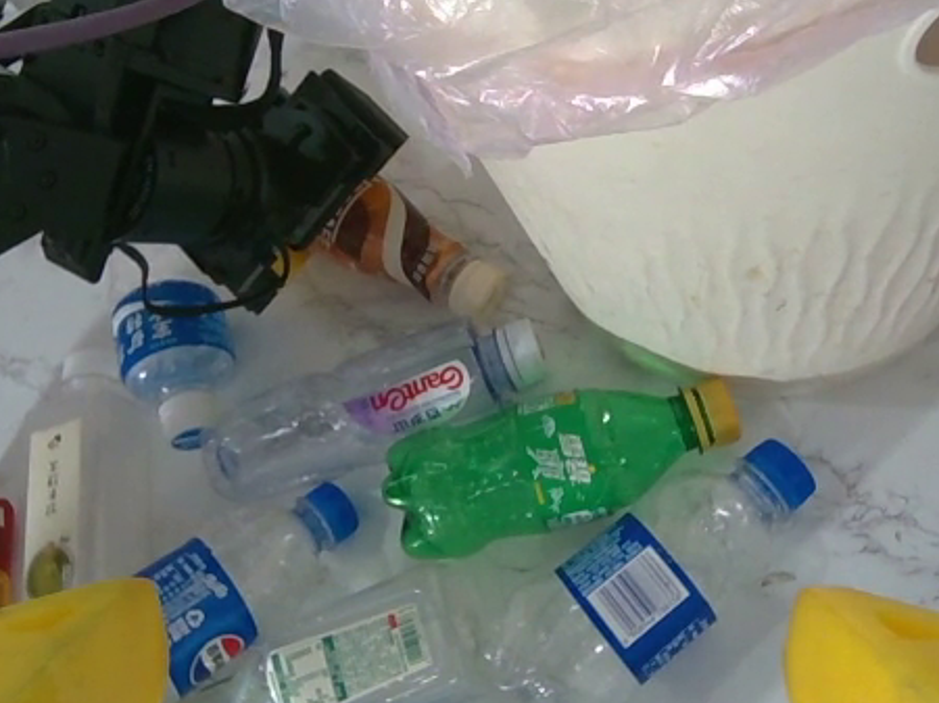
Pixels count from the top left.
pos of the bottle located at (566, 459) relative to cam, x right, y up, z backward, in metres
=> (0.041, -0.064, -0.353)
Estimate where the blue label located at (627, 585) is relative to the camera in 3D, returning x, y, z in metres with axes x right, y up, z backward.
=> (0.062, -0.109, -0.325)
